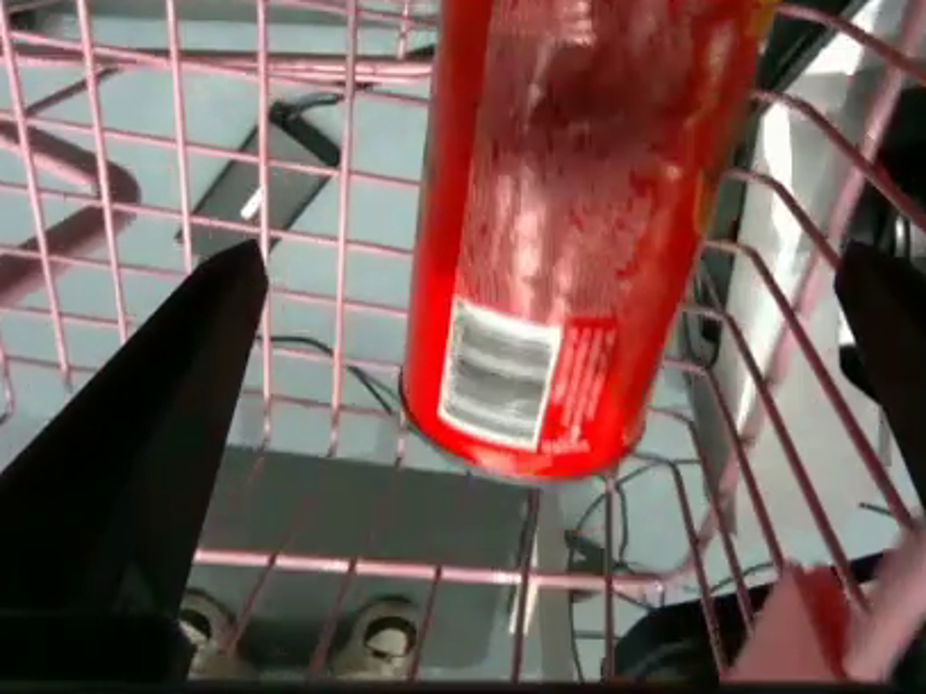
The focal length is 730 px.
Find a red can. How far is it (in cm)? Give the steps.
Position in the image: (567, 171)
Edge pixels: (429, 154), (717, 183)
Apparent span = sqrt((717 - 429)^2 + (183 - 154)^2) = 289 px
True span: about 5.7 cm
Distance from the camera = focal length * true span / apparent span = 730 * 5.7 / 289 = 14.4 cm
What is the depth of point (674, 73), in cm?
12.3
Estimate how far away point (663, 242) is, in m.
0.141
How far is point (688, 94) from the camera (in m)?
0.125
